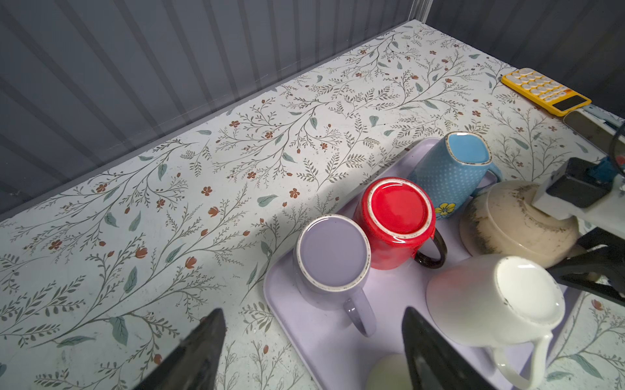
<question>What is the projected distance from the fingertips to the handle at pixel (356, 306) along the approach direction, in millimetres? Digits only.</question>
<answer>81</answer>
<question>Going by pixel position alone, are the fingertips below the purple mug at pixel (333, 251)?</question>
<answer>yes</answer>
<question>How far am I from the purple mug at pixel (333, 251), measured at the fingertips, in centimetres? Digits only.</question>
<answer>12.5</answer>
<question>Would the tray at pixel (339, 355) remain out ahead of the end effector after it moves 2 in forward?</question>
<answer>yes</answer>
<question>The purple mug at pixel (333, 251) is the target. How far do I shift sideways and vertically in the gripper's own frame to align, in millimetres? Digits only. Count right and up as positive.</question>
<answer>22, -56</answer>
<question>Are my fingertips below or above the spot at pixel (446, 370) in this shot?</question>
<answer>above</answer>
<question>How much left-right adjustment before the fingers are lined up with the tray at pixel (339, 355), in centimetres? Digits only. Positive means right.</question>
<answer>3.2</answer>
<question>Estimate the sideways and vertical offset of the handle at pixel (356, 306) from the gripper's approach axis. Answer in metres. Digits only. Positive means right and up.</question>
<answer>0.044, -0.096</answer>
